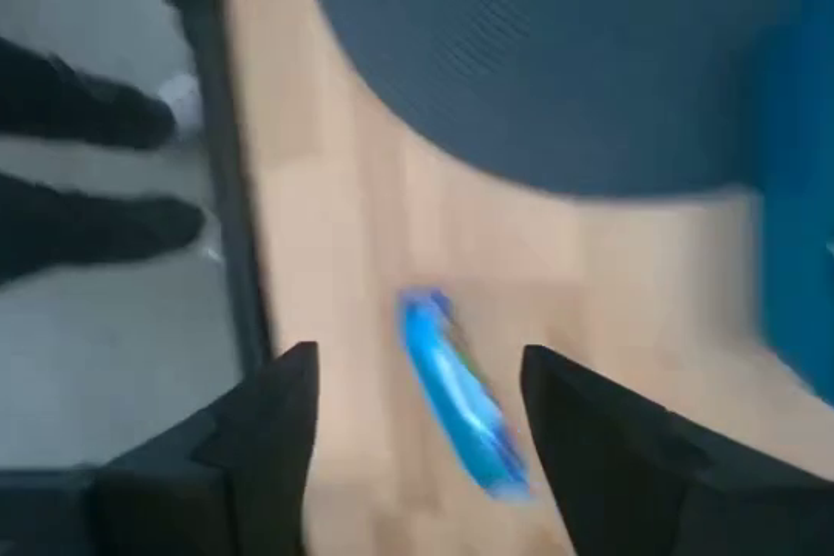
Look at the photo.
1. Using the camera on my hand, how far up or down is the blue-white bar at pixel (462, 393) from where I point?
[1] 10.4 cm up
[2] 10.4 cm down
2
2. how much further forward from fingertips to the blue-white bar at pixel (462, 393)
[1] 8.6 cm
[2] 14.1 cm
2
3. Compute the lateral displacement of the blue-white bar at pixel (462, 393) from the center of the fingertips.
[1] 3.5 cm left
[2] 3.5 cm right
2
